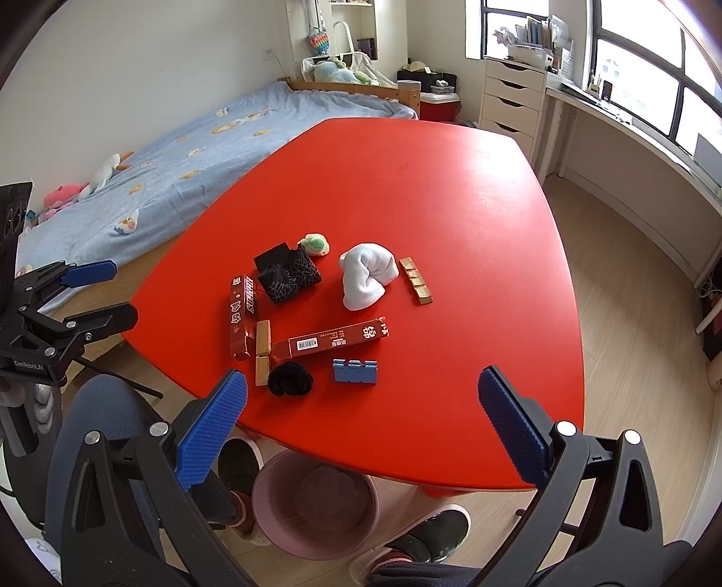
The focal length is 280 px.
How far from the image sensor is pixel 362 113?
0.82 meters

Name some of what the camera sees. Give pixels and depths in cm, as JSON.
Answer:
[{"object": "black scrunchie", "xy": [290, 379], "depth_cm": 19.1}, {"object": "white sock", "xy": [367, 277], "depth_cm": 23.2}, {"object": "red table", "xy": [451, 217], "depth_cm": 32.9}, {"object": "small blue box", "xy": [354, 371], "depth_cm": 19.6}, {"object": "blue cover", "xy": [190, 149], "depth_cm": 89.9}, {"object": "green fuzzy ball", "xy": [316, 244], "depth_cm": 28.5}]

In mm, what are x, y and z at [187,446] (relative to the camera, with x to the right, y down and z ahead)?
(-51, 46, 61)

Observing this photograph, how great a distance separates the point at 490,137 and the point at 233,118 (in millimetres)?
1280

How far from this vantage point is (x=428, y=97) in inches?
60.62

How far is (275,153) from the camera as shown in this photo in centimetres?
51.9

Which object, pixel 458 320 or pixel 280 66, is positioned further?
pixel 280 66

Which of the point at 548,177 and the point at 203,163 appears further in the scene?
the point at 548,177

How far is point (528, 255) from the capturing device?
0.916 feet

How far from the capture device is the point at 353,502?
46.6cm

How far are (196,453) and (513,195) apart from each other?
0.46 metres

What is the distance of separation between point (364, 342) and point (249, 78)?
1864mm

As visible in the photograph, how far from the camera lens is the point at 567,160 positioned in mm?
1293

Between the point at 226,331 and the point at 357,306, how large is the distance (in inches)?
5.03

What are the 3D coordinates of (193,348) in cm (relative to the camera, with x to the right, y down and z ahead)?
(-16.1, 5.4, 23.0)

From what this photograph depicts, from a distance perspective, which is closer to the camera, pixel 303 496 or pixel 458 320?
pixel 458 320

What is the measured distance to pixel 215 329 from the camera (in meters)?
0.24

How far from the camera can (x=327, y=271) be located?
0.28 m
